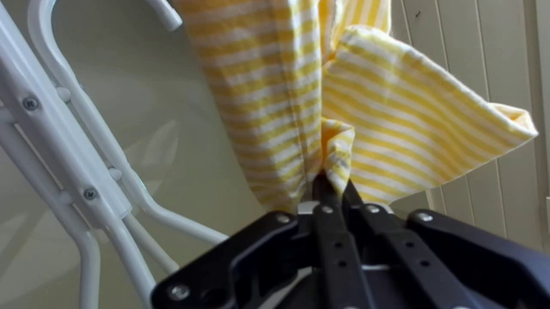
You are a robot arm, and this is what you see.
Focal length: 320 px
Work out how far the point at (327, 284) is from the camera's viewpoint. 0.08 m
So how far is the white metal stand at (62, 146) from the point at (327, 284)? 0.29 m
Could you estimate how far the white metal stand at (62, 146) is from the camera? 0.28 m
How far away from the viewer does the point at (81, 51) sit? 1.34 m
